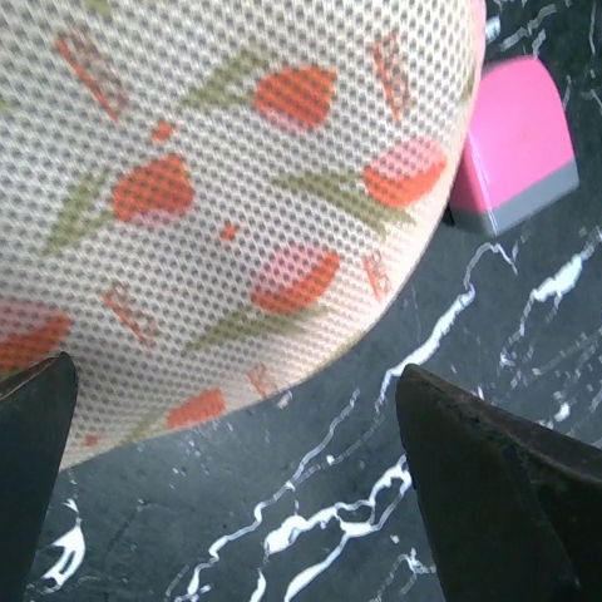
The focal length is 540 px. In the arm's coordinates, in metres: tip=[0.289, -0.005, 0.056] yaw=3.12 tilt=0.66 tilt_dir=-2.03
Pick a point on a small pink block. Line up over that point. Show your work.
Small pink block: at (514, 144)
Spot straight below the gripper: (216, 352)
Gap right in the image ≈ 0.108 m
Gap up in the image ≈ 0.060 m
Image right, in the arm's axes = (cos(yaw), sin(yaw)) = (cos(3.12), sin(3.12)) = (-1.000, 0.022)
Image up, in the arm's axes = (-sin(yaw), cos(yaw)) = (-0.022, -1.000)
Move = gap right * image right + gap up * image up = 0.108 * (-1.000, 0.022) + 0.060 * (-0.022, -1.000) = (-0.109, -0.058) m
Target = tip + move = (0.289, -0.005) + (-0.109, -0.058) = (0.180, -0.063) m
Distance to move = sqrt((-0.109)^2 + (-0.058)^2) = 0.123 m
Lined up to begin with (within 0.02 m)? 0.123 >= 0.02, so no
